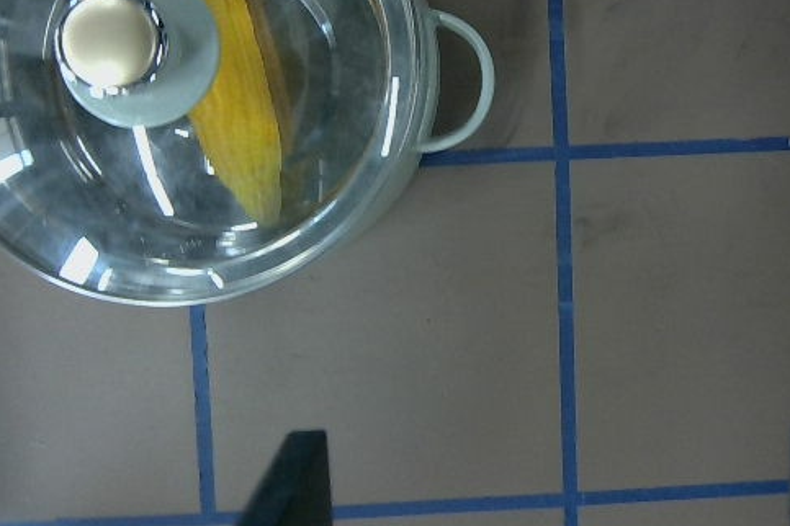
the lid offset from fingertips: left: 14.1 cm, up: 8.9 cm, forward: 17.3 cm
